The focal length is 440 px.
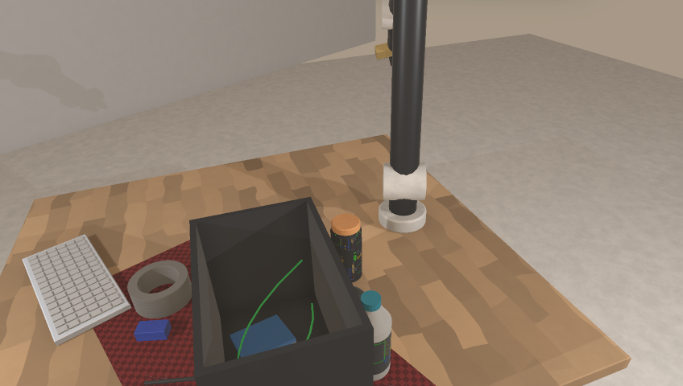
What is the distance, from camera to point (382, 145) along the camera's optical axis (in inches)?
55.19

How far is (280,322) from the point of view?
741mm

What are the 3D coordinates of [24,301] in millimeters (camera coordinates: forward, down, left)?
(867, 215, 626)

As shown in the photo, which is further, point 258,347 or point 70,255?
point 70,255

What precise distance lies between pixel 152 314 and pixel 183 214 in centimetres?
34.7

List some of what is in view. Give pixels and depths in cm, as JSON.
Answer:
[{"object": "tile", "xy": [262, 337], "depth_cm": 70.9}, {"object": "block", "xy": [152, 330], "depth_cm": 76.8}, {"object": "jar", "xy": [348, 243], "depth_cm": 81.9}]

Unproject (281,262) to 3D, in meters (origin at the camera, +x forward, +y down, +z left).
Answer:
(0.790, 0.125, 0.108)

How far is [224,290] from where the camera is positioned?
2.570 feet

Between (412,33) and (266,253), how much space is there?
0.498 metres

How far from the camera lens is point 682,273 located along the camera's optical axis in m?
2.024

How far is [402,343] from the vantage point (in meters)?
0.753

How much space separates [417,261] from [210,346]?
49.2 cm

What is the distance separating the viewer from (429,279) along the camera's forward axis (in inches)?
34.76

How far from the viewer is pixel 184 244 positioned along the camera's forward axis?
1.006 meters

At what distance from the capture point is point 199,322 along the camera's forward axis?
0.521 metres

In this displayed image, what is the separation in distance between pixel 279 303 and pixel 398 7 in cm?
60.8

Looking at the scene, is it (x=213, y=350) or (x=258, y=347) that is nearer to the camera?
(x=213, y=350)

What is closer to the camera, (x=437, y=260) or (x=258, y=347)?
(x=258, y=347)
